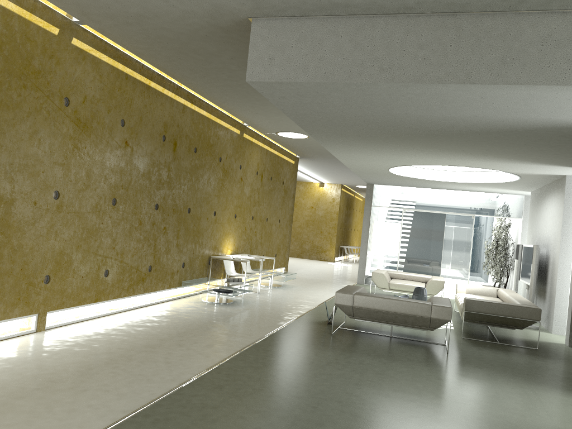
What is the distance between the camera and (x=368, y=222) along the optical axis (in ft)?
43.6

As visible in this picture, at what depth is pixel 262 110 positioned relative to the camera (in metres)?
8.57

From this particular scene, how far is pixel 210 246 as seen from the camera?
906 centimetres

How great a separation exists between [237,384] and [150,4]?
11.6 feet

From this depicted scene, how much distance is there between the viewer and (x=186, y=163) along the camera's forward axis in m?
7.91

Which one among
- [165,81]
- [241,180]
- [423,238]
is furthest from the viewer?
[423,238]

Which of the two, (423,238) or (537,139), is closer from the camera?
(537,139)

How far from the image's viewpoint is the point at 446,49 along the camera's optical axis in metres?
4.19

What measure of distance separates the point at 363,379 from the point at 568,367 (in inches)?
119

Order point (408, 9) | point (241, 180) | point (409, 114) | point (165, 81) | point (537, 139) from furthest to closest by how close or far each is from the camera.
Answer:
point (241, 180)
point (165, 81)
point (537, 139)
point (409, 114)
point (408, 9)

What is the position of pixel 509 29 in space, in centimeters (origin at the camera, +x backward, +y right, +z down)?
(-406, 183, -151)

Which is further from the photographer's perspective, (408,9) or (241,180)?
(241,180)

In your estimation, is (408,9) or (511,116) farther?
(511,116)

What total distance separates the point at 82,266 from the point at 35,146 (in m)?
1.53

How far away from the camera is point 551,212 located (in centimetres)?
923

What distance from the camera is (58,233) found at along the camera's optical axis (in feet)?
17.5

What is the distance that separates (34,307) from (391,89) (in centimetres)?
417

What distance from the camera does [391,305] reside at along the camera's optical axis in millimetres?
6317

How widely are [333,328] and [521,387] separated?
261cm

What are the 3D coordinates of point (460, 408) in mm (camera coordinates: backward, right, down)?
(-4160, 1461, 1625)

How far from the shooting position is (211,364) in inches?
184

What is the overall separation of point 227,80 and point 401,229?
754 cm

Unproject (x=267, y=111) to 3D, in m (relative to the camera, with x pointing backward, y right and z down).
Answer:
(-8.58, -0.32, -1.79)
